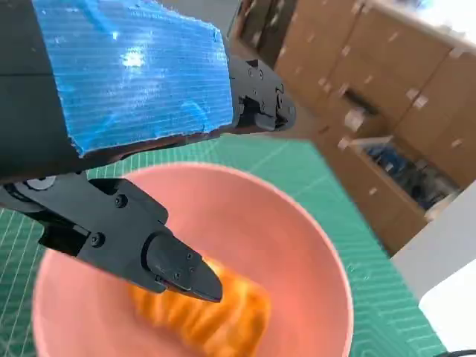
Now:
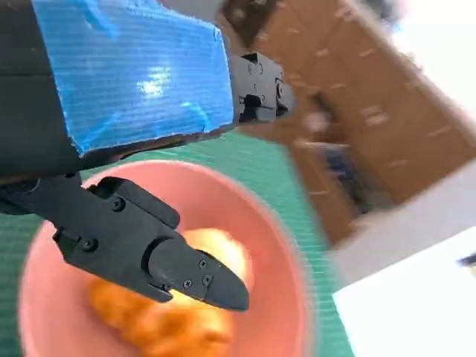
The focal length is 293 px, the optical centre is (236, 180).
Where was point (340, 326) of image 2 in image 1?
[412, 319]
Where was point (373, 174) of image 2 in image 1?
[429, 161]
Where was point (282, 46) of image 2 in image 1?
[303, 55]
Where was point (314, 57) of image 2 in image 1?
[338, 57]
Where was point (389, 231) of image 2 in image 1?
[459, 216]
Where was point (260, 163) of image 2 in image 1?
[291, 160]
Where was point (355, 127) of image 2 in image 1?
[397, 116]
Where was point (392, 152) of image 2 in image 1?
[445, 132]
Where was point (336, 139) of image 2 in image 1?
[379, 133]
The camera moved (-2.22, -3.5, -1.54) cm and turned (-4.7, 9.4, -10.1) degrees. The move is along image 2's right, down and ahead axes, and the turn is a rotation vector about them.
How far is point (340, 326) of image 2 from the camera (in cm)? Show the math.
Match in image 1: (412, 319)
Lens distortion: small
With the camera's turn undone = (412, 319) rotated by (4.7, -9.4, 10.1) degrees = (326, 303)
Parallax in y = 303 - 326 = -23 px
Pixels from centre = 303 - 180 = 123 px
Depth = (focal length * move down - pixels from centre * move ahead) / parallax = (293 * (-3.5) - 123 * (-1.54)) / (-23) = (-1025.5 - (-189.42)) / (-23) = -836.08 / (-23) = 36.4 cm
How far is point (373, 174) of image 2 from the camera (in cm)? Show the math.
Match in image 1: (429, 161)
Lens distortion: small
With the camera's turn undone = (429, 161) rotated by (4.7, -9.4, 10.1) degrees = (369, 167)
Parallax in y = 167 - 174 = -7 px, too small to triangulate
Depth ~ 153.4 cm
